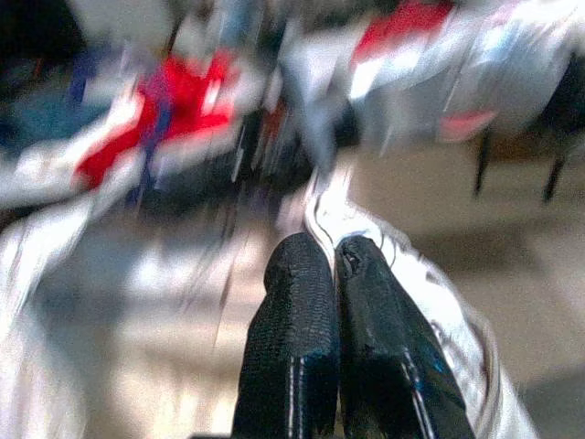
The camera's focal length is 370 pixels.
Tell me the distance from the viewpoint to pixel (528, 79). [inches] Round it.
8 in
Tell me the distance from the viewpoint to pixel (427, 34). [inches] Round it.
8 in
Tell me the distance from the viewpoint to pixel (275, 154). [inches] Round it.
8 in
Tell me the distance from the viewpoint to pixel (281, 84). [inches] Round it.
8 in
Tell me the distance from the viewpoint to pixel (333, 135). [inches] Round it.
8 in
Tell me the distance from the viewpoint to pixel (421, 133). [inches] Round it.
9 in
